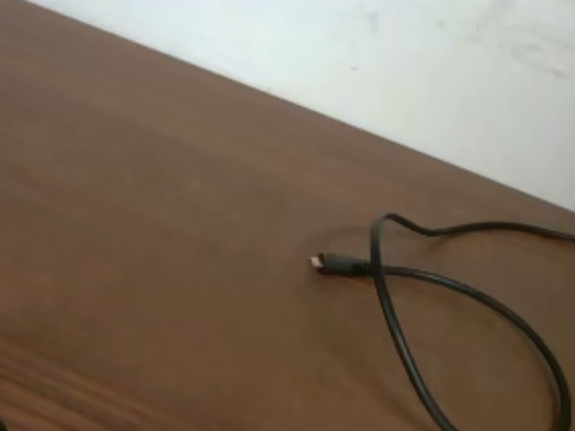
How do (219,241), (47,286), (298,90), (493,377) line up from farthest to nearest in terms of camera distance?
1. (298,90)
2. (219,241)
3. (493,377)
4. (47,286)

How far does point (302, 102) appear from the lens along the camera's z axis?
62.9cm

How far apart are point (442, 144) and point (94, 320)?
0.387 m

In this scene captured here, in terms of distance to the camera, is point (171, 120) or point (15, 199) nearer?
point (15, 199)

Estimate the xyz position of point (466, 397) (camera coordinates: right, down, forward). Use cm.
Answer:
(9.8, 10.0, 35.2)

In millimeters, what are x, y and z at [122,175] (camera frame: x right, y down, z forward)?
(-108, -27, 445)

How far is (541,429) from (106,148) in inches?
13.05

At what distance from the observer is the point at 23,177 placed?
413 millimetres

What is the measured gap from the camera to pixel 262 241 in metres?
0.424

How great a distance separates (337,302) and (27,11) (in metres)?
0.434

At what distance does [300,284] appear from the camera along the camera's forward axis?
0.399 m

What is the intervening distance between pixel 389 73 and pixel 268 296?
0.295m

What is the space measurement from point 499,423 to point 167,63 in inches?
17.11

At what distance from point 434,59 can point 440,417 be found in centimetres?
35.0

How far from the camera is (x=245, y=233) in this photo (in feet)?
1.398

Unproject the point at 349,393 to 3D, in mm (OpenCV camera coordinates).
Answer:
(32, 91, 333)

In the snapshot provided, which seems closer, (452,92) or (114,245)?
(114,245)

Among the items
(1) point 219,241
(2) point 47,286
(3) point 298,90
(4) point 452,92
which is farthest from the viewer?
(3) point 298,90

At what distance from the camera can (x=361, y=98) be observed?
0.611m

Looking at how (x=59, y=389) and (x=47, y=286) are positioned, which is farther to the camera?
(x=47, y=286)

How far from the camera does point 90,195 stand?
41.5cm

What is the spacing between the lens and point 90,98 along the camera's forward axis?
0.523 m

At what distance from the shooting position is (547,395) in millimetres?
372
